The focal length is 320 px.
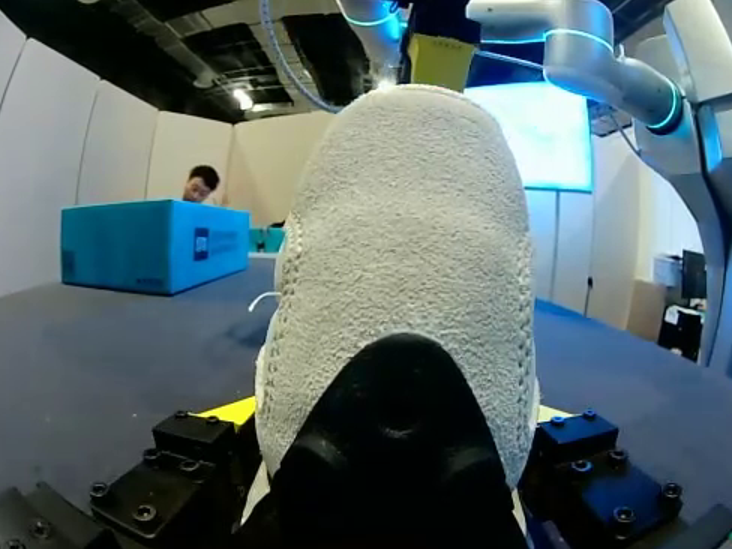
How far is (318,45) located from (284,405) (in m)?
4.656

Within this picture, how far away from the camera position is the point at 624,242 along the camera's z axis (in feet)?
7.103

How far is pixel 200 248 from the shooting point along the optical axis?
49.8cm

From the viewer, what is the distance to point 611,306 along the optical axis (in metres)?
2.225

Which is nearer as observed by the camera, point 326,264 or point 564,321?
point 326,264

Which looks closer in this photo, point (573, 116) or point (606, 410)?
point (606, 410)

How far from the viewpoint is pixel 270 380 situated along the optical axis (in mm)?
62

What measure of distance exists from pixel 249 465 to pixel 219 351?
0.188 metres

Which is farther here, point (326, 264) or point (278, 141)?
point (278, 141)

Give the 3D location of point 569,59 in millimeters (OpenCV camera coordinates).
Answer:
(302, -333, 326)

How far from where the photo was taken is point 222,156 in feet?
8.496

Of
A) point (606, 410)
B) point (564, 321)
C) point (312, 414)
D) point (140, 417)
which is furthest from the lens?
point (564, 321)

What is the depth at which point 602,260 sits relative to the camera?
2.192 metres

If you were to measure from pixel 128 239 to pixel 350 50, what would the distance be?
4.475 metres

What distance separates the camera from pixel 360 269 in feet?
0.198

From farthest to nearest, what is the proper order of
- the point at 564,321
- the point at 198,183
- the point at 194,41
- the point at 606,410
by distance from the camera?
1. the point at 194,41
2. the point at 198,183
3. the point at 564,321
4. the point at 606,410

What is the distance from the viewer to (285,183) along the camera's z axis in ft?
8.236

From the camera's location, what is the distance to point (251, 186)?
2.587 m

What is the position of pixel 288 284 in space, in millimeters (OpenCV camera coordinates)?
(-16, 2, 65)

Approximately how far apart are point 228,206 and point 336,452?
294.9 centimetres

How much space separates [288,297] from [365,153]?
0.033 meters

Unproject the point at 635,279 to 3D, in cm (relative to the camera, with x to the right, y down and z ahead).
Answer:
(250.2, 4.2, 217.7)

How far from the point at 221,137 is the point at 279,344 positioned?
312.2cm
